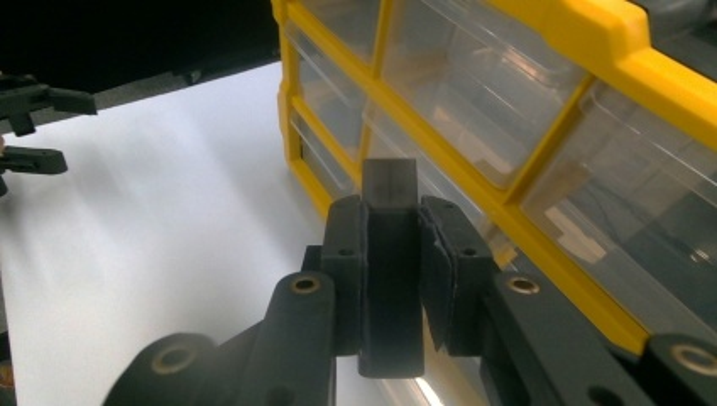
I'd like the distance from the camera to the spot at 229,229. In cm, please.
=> Depth: 41.7cm.
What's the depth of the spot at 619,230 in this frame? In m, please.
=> It's 0.151m away.
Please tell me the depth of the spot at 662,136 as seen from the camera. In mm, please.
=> Around 121mm.
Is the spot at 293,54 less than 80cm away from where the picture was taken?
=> yes
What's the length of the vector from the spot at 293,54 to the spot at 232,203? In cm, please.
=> I get 19.0cm.
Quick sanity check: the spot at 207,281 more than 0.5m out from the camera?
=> no
